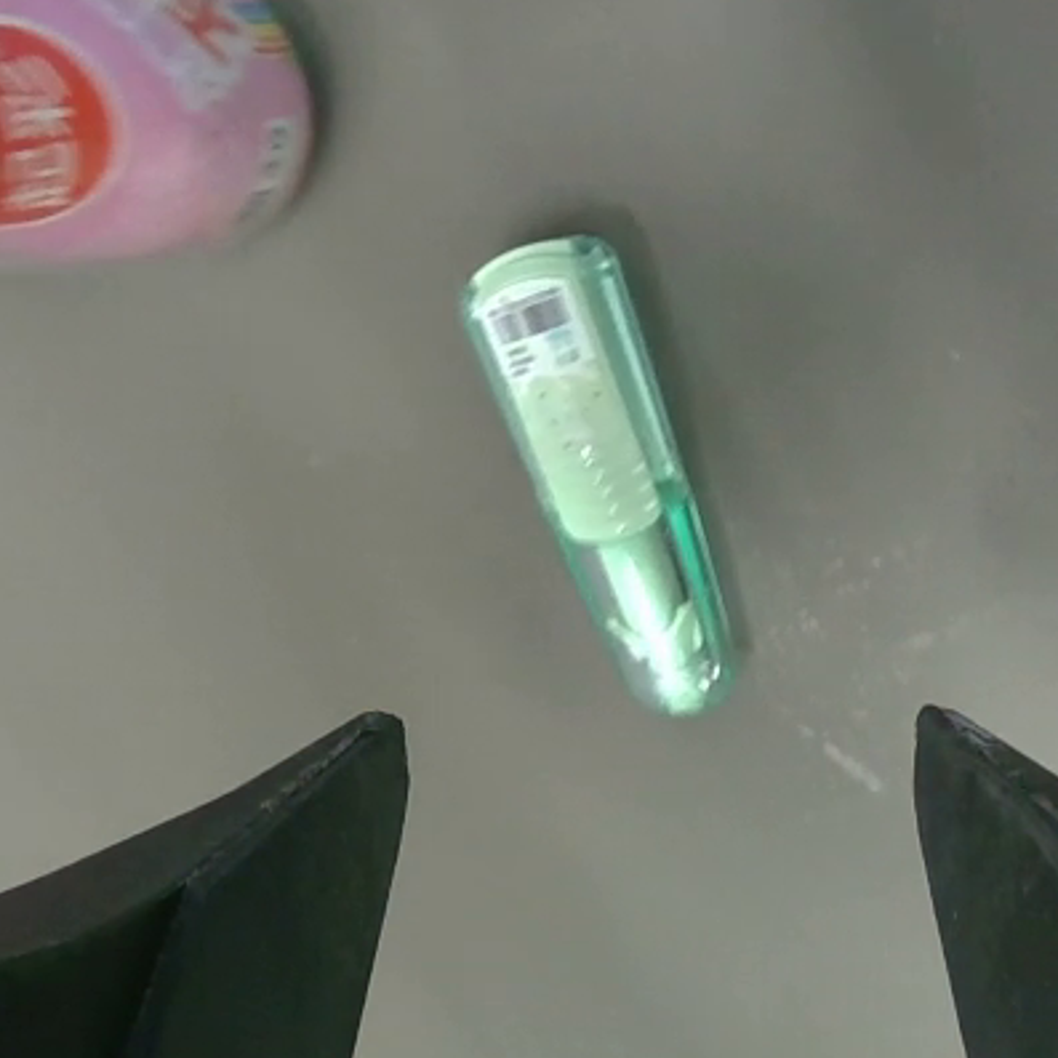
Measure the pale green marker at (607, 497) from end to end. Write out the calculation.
True size ≈ 8.4 cm
Edge pixels: (527, 246), (677, 712)
Apparent size = √((677 - 527)² + (712 - 246)²) = 490 px
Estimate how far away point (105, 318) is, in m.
0.209
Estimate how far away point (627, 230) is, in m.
0.167
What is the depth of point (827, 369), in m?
0.166
